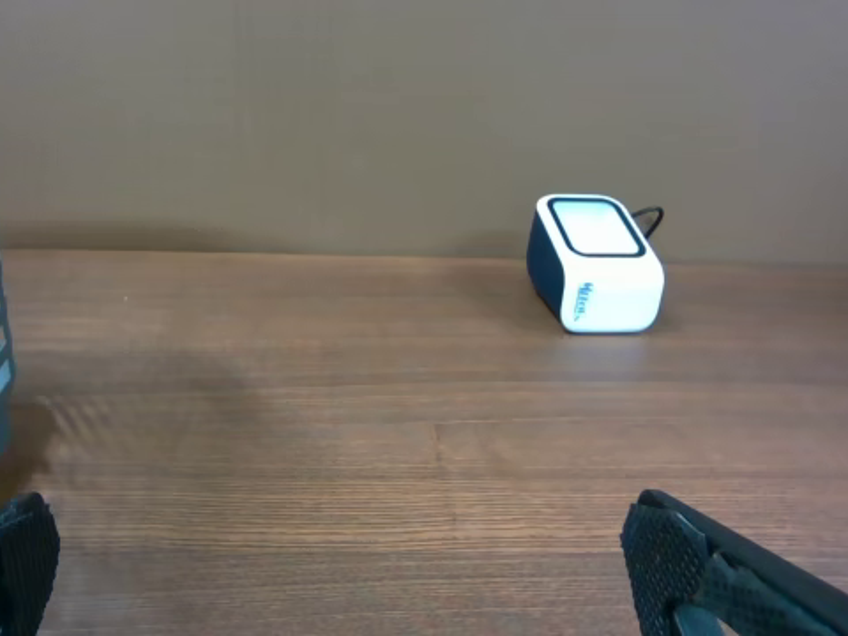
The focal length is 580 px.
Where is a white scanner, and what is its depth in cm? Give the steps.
Location: (596, 271)
Edge pixels: (527, 264), (659, 264)
Apparent size = 659 − 527 = 132 px
Physical size ≈ 11.4 cm
Depth = focal length × physical size / apparent size = 580 × 11.4 / 132 = 50.1 cm
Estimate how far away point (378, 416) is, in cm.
39.2
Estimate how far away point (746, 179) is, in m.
0.603
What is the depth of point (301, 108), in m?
0.558
